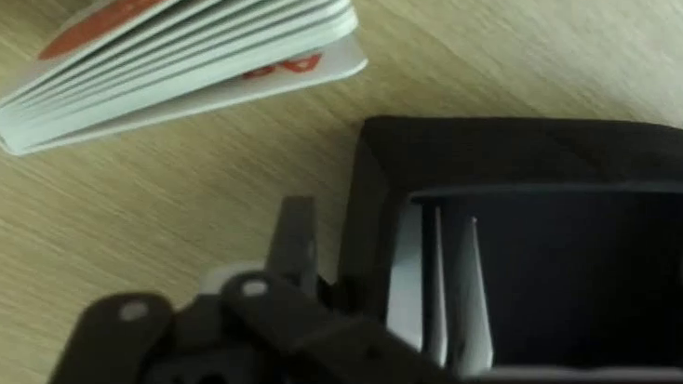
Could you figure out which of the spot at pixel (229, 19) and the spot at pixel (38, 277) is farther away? spot at pixel (38, 277)
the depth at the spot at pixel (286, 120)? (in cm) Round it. 27
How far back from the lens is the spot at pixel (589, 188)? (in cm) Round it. 23
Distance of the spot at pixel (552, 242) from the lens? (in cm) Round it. 32
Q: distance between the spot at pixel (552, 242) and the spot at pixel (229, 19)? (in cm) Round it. 21
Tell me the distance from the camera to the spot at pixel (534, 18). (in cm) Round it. 27
